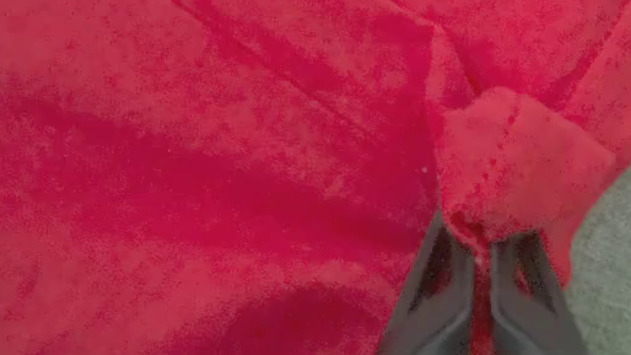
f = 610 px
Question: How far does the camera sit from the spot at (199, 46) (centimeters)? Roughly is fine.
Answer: 11 centimeters.

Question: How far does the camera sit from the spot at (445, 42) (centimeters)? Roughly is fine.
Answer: 10 centimeters.

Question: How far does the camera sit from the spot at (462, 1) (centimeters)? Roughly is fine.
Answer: 11 centimeters.

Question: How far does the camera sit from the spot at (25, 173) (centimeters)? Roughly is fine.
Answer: 12 centimeters.

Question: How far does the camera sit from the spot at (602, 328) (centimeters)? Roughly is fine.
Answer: 10 centimeters.

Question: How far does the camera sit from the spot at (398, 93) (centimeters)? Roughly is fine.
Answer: 10 centimeters.

